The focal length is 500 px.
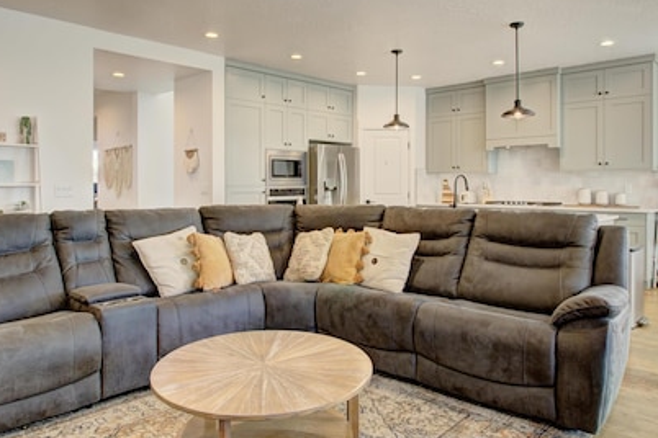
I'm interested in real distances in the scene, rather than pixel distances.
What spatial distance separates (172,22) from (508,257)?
3429mm

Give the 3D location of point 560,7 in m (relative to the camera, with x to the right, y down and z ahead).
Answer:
(1.89, -1.74, 3.99)

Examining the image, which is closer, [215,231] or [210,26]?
[215,231]

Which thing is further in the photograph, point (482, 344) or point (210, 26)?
point (210, 26)

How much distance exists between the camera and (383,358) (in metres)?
3.14

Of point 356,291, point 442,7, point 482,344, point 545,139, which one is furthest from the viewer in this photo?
point 545,139

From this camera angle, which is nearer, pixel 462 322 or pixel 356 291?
pixel 462 322

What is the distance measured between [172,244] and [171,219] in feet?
0.88

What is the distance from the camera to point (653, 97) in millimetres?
5642

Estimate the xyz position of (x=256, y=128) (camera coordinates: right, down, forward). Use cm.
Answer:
(-90, -112, 600)

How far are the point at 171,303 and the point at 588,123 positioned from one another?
5432mm

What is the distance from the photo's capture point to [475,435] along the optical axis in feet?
8.11

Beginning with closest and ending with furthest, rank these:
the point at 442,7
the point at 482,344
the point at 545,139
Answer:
1. the point at 482,344
2. the point at 442,7
3. the point at 545,139

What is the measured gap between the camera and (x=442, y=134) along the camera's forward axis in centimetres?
740

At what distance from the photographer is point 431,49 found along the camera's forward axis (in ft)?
17.3

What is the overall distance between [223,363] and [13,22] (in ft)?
12.3

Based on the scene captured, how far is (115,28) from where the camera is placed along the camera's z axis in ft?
14.9

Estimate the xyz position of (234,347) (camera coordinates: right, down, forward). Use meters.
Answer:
(-0.43, 0.58, 2.30)

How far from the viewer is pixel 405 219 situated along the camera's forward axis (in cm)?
377

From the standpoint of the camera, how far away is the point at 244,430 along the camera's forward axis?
7.14 ft

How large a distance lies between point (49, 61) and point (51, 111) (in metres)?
0.45

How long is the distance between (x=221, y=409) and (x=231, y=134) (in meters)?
4.43

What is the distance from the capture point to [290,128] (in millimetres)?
6378
